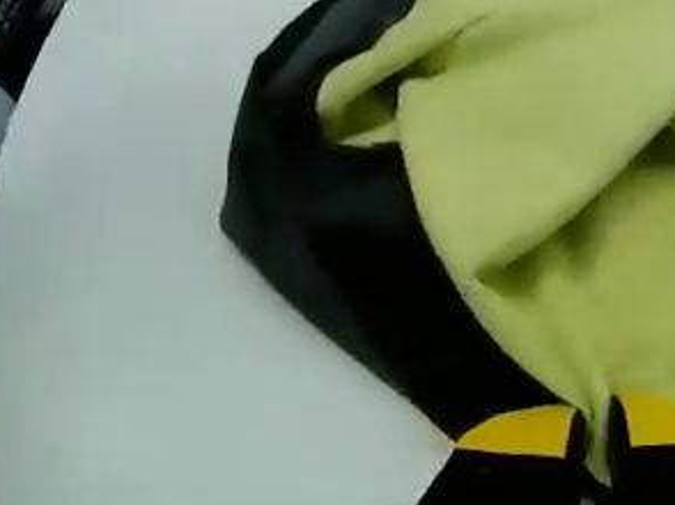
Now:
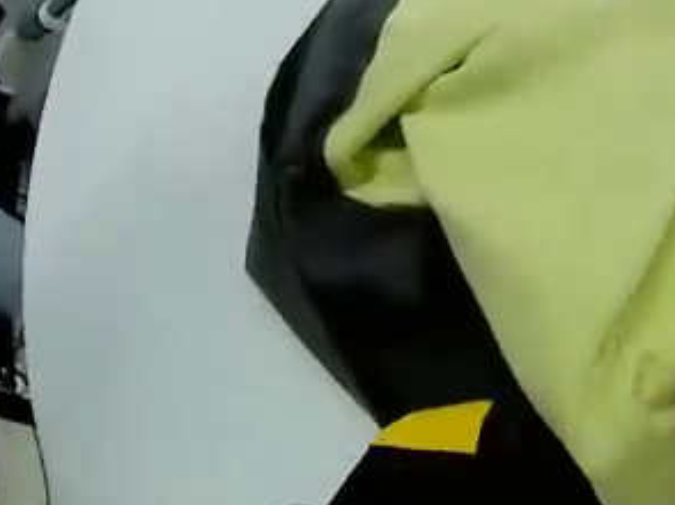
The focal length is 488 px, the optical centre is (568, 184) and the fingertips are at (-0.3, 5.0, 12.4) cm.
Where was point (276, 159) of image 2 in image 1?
[266, 93]
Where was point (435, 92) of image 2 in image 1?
[443, 64]
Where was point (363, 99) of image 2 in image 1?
[375, 55]
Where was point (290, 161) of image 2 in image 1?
[279, 100]
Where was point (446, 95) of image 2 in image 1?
[453, 69]
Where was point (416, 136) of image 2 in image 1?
[409, 103]
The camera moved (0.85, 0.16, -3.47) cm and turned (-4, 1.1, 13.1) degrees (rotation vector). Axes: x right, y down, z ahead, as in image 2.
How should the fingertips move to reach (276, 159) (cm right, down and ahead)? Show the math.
In image 1: (266, 93)
Lens distortion: significant, but it mostly cancels in the depth
Without the rotation = (266, 93) rotated by (4, -1.1, -13.1) degrees = (233, 130)
Parallax in x = 233 - 276 = -43 px
Pixels from centre = 233 - 568 = -335 px
Depth = (focal length * move right - pixels from centre * move ahead) / parallax = (488 * 0.85 - (-335) * (-3.47)) / (-43) = (414.8 - 1162.45) / (-43) = -747.65 / (-43) = 17.4 cm
Right of the camera ~ -12.0 cm
Down from the camera ~ -1.0 cm
From the fingertips = (right, down, depth) - fingertips = (-12.0, -1.0, 17.4) - (-0.3, 5.0, 12.4) = (-11.7, -6.0, 5.0) cm
Between the fingers? no
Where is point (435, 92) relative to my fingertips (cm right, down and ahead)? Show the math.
In image 1: (443, 64)
Lens distortion: too large to triangulate
Estimated depth ~ 18.7 cm
Right of the camera ~ -5.3 cm
Down from the camera ~ -3.6 cm
From the fingertips = (right, down, depth) - fingertips = (-5.3, -3.6, 18.7) - (-0.3, 5.0, 12.4) = (-5.0, -8.6, 6.3) cm
Between the fingers? no
